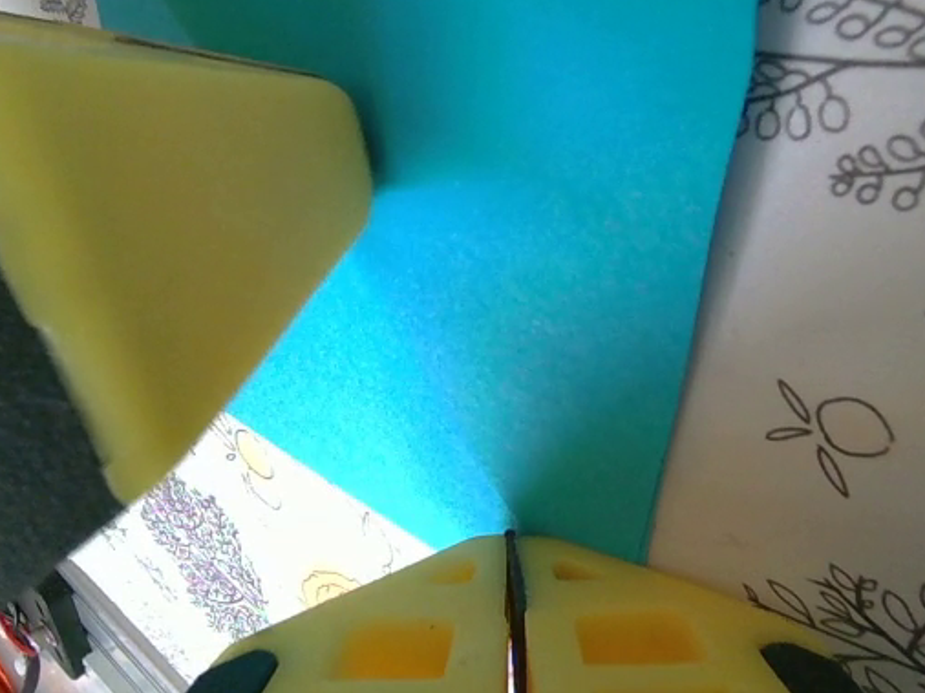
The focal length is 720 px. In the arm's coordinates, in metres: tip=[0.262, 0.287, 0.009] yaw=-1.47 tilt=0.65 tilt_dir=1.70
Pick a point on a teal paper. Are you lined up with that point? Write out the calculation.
Teal paper: pixel (532, 21)
Where the gripper would land if lowered straight down: (519, 562)
Error right in the picture ≈ 0.004 m
Error up in the picture ≈ 0.067 m
Picture right, in the arm's axes = (cos(yaw), sin(yaw)) = (cos(-1.47), sin(-1.47)) = (0.101, -0.995)
Picture up, in the arm's axes = (-sin(yaw), cos(yaw)) = (0.995, 0.101)
Move = error right × picture right + error up × picture up = 0.004 × (0.101, -0.995) + 0.067 × (0.995, 0.101) = (0.067, 0.003) m
Goal = tip + move = (0.262, 0.287) + (0.067, 0.003) = (0.329, 0.290) m
Length of the move = √(0.067² + 0.003²) = 0.067 m
Lined up (within 0.02 m)? 0.067 ≥ 0.02, so no
